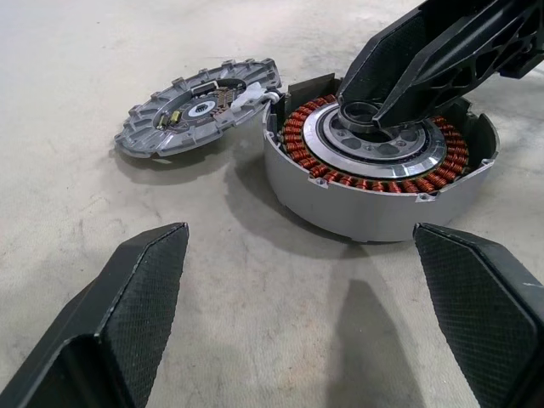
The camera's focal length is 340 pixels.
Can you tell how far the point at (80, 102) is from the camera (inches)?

The point at (80, 102) appears at a camera distance of 8.1 inches.

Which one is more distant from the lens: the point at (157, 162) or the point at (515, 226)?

Between the point at (157, 162) and the point at (515, 226), the one lying at greater depth is the point at (157, 162).

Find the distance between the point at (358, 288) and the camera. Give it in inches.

In camera coordinates, the point at (358, 288) has a depth of 4.4 inches.

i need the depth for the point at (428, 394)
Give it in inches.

The point at (428, 394) has a depth from the camera of 3.5 inches.

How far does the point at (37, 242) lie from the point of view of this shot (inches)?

In this image, the depth of the point at (37, 242) is roughly 5.0 inches.

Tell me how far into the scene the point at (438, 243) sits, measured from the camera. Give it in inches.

Measured from the camera, the point at (438, 243) is 3.4 inches away.

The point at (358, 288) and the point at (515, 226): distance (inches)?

The point at (515, 226) lies at a distance from the point at (358, 288) of about 2.9 inches.

